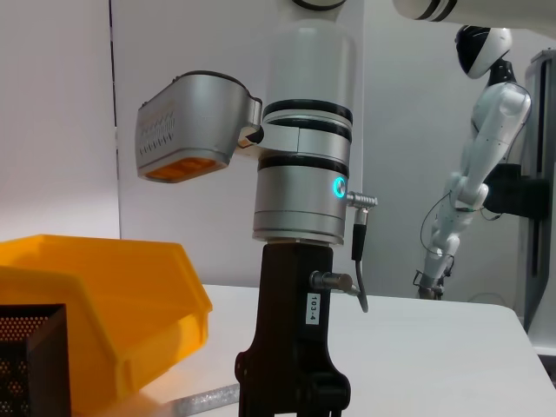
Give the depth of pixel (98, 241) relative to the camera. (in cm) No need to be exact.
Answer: 55 cm.
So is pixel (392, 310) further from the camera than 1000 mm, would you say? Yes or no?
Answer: No.
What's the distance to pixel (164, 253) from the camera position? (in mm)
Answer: 517 mm.
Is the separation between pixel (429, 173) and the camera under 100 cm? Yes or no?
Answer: No.
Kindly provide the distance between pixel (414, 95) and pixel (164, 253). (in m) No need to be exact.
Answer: 2.30 m.
